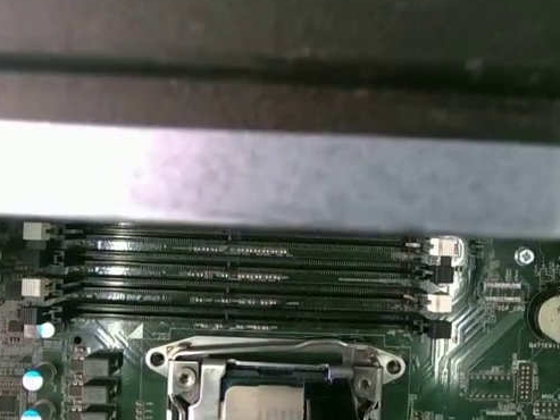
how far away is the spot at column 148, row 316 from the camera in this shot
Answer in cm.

17.9 centimetres.

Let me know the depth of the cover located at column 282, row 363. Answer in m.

0.171 metres.

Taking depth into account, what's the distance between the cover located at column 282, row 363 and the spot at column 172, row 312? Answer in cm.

4.8 centimetres.

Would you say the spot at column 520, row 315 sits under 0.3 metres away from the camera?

Yes.

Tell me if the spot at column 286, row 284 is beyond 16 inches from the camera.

No.

